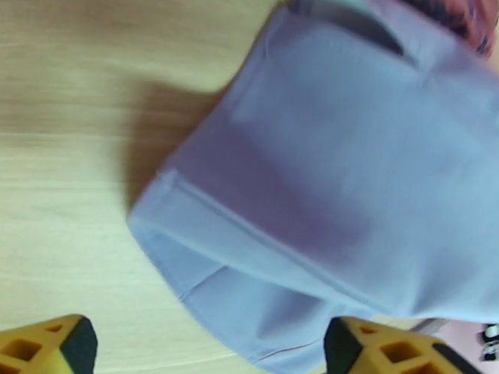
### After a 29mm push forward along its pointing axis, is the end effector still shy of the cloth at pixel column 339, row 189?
Yes.

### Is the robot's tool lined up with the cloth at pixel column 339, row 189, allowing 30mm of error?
No.

